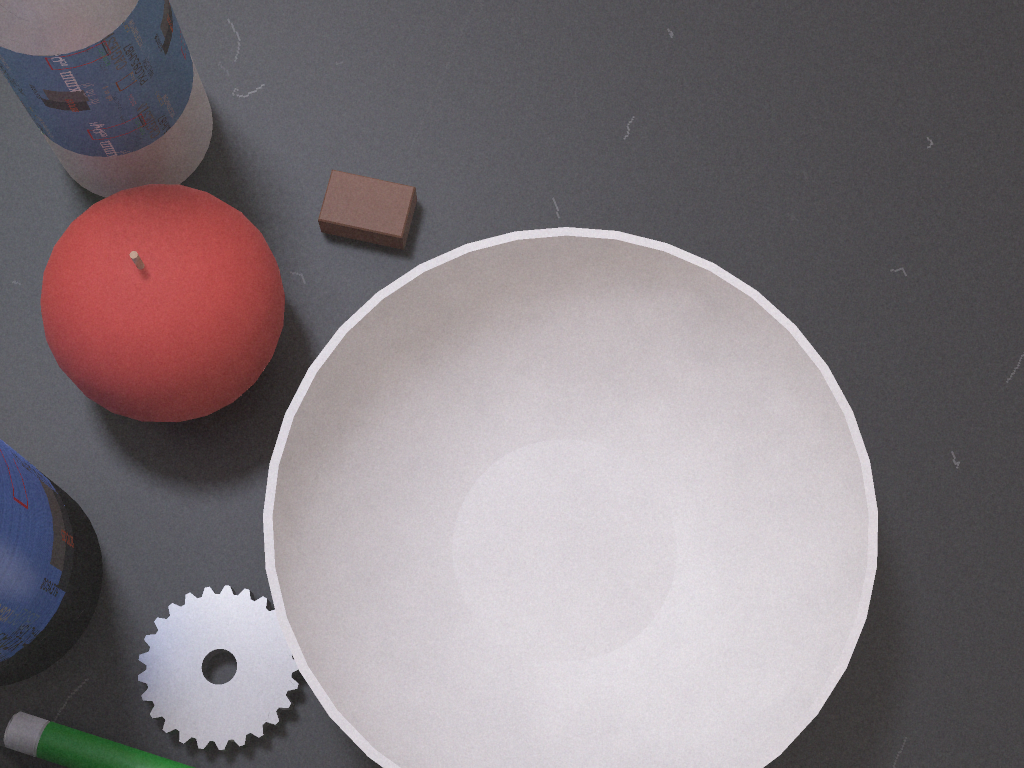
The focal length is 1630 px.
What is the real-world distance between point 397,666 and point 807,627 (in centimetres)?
13.5

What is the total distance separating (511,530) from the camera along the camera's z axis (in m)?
0.569

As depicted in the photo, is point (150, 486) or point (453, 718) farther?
point (150, 486)

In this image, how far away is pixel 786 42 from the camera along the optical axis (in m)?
0.626

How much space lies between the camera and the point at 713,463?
568 millimetres

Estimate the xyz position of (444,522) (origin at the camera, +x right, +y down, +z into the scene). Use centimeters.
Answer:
(-2.4, 4.8, 56.9)

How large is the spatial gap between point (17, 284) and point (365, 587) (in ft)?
0.578

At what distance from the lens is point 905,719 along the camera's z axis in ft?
1.822

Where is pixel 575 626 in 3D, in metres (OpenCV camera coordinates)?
(0.022, 0.083, 0.560)

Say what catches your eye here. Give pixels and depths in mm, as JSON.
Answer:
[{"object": "gear", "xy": [191, 656], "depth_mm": 551}, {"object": "bowl", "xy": [570, 514], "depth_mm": 571}]

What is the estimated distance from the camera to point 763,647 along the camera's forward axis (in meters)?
0.538

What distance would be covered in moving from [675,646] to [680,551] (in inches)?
1.31

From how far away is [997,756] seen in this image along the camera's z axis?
0.552 m

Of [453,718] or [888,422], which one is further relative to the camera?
[888,422]

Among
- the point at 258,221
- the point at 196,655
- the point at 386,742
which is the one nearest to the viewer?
the point at 386,742

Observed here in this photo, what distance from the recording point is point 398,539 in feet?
1.844

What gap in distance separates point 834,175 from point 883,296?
0.165 ft

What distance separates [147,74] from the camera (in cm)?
53.3
